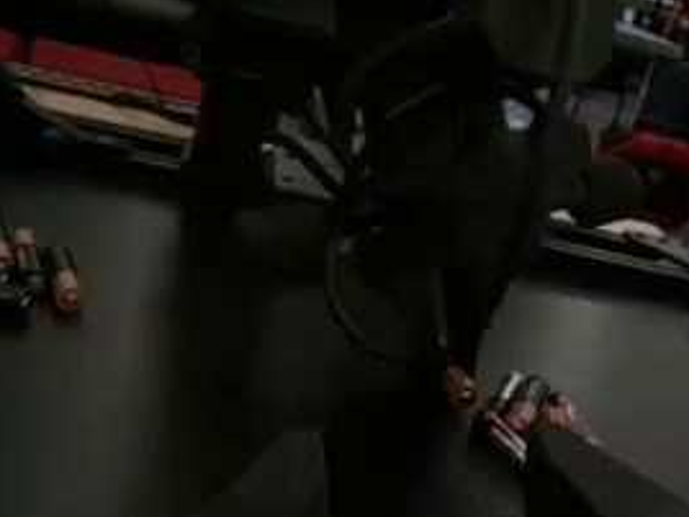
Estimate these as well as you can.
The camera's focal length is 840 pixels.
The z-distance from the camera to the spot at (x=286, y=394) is 38cm.
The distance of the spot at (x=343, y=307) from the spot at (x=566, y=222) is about 30cm.
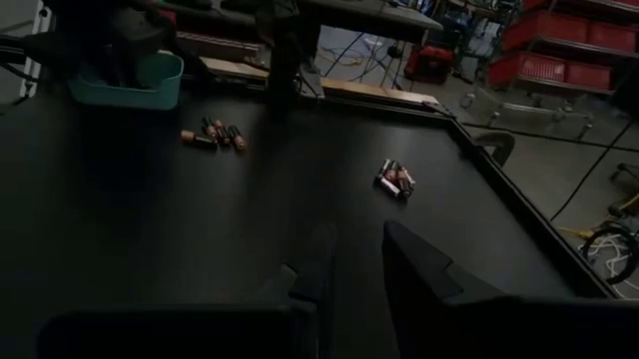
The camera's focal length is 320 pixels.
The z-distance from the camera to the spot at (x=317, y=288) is 7cm.
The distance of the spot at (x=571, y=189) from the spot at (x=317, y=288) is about 296cm.
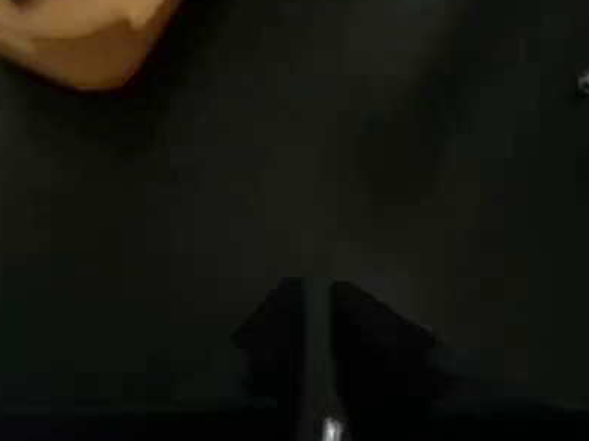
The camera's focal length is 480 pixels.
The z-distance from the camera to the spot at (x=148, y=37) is 23cm.
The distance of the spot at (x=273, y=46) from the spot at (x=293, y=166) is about 7cm.
